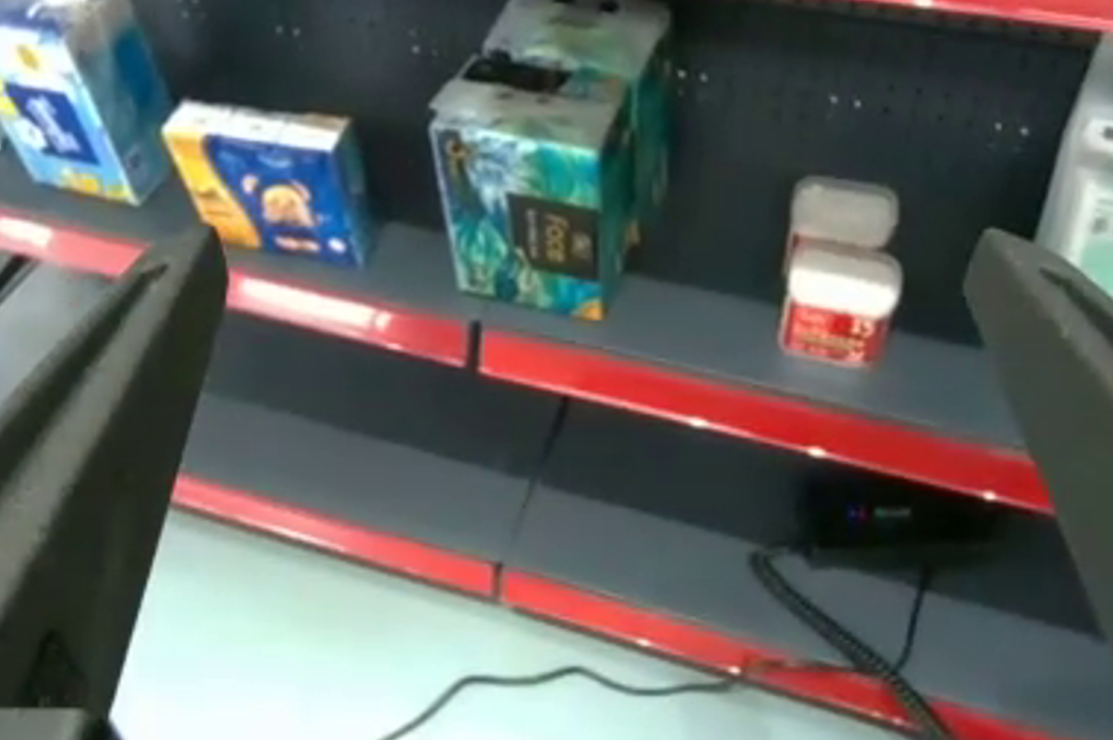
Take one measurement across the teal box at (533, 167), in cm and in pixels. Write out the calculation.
Real span ≈ 19.6 cm
Edges: (533, 66), (533, 303)
Span in pixels = 303 - 66 = 237 px
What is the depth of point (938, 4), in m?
0.477
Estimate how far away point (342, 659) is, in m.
1.154
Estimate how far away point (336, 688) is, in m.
1.134
